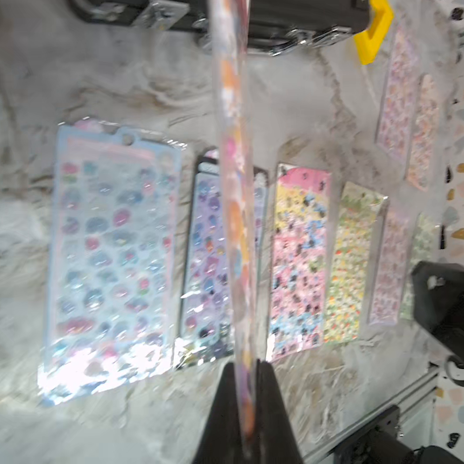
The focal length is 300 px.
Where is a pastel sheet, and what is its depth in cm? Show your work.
Location: (303, 186)
Opposite edges: (294, 351), (304, 167)
Size in pixels = √((304 − 294)² + (351 − 167)²) = 184 px
True size ≈ 21.5 cm
Distance from the camera = focal length × true size ÷ size in pixels = 300 × 21.5 ÷ 184 = 35.1 cm
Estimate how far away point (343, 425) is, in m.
0.459
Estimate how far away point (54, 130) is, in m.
0.203
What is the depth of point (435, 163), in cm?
61.7
